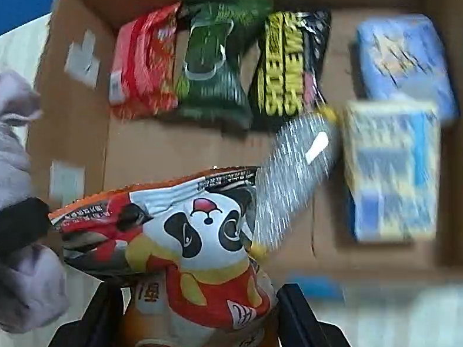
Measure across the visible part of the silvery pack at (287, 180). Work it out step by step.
True span ≈ 4.2 cm
Edge pixels: (261, 167), (313, 194)
Apparent span = √((313 − 261)² + (194 − 167)²) = 59 px
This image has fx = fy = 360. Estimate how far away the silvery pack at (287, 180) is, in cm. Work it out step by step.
Depth = focal length × true span / apparent span = 360 × 4.2 / 59 = 25.6 cm
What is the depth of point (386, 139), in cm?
19.9
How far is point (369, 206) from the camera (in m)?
0.21
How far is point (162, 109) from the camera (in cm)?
30.0
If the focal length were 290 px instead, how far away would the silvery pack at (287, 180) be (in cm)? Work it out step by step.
Depth = focal length × true span / apparent span = 290 × 4.2 / 59 = 20.6 cm
